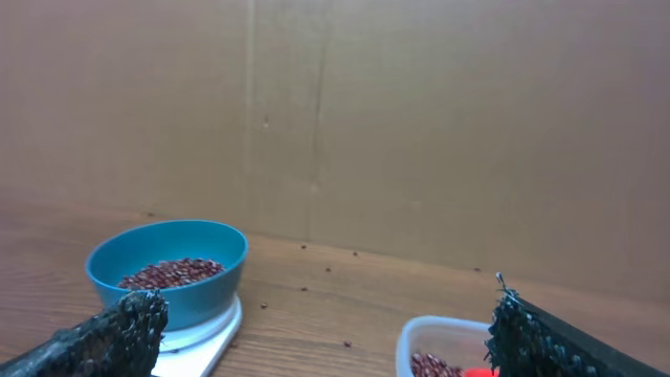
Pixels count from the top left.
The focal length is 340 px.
Input: What do the fingertips have to move, sideways, up/down and forward/back, to reach the white scale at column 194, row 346?
Output: Left: 14.6 cm, then down: 22.8 cm, then forward: 18.0 cm.
Input: Determine the left-right offset of the blue bowl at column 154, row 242 from the fingertips.
Output: Left: 23.7 cm.
Input: How far is it, along the gripper's heading, from the fingertips to the blue bowl?
Output: 30.3 cm.
